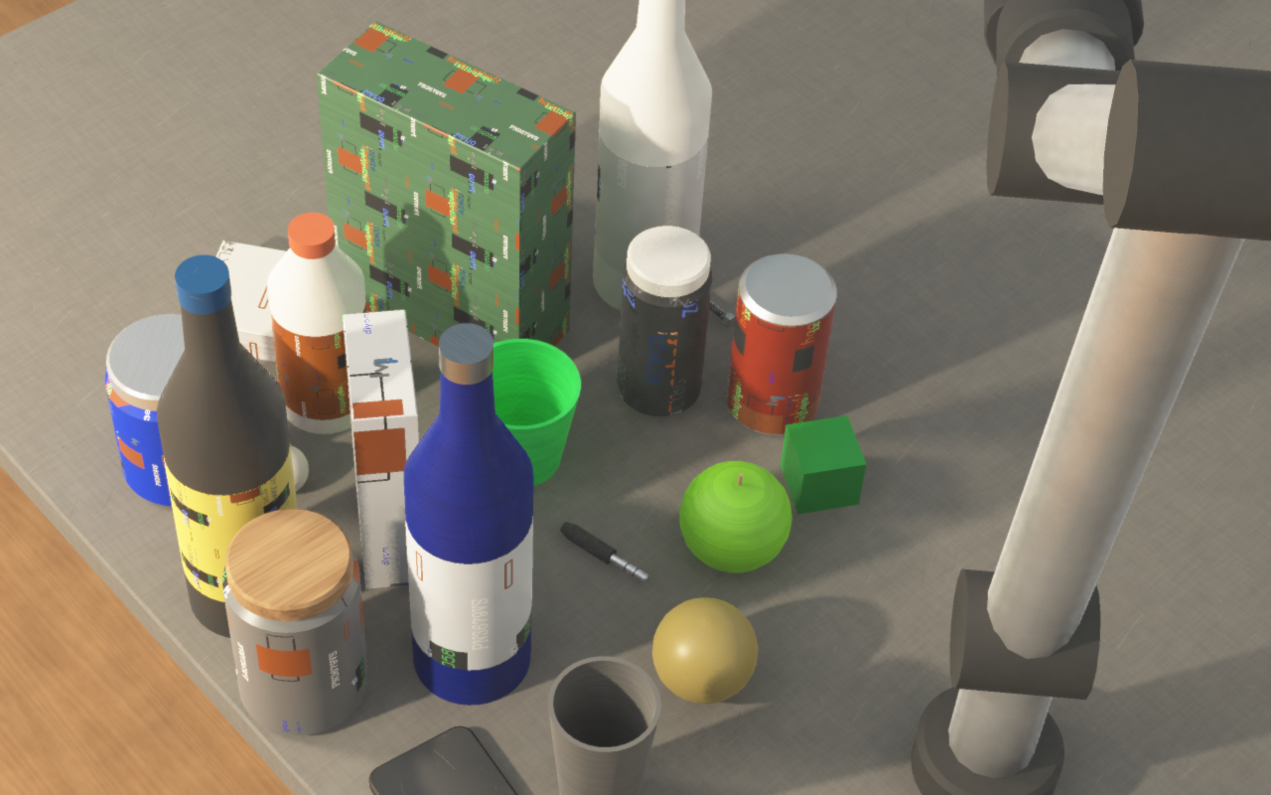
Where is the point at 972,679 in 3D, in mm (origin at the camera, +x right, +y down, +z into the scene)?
(192, 160, 1309)

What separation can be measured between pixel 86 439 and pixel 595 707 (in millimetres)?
439

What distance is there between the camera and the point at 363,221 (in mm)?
1604

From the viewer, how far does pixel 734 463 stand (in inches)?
59.72

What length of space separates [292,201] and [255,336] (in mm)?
163

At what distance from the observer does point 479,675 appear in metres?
1.44

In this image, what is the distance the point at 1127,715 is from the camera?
1.48 metres

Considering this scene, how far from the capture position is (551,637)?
1.50 meters

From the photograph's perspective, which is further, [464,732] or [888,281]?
[888,281]

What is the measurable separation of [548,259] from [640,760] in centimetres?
39.3

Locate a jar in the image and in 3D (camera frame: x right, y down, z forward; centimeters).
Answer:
(296, 621), at (-19.9, 13.1, 134.9)

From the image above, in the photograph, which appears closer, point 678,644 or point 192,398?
point 192,398

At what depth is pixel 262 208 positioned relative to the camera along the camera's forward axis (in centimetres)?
174.0

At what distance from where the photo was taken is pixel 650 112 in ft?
5.05

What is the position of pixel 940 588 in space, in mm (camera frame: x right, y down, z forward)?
(204, 128, 1536)

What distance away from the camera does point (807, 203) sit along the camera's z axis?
5.805ft

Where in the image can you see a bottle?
(469, 535)

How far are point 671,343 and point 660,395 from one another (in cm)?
5.4

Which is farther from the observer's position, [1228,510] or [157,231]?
[157,231]
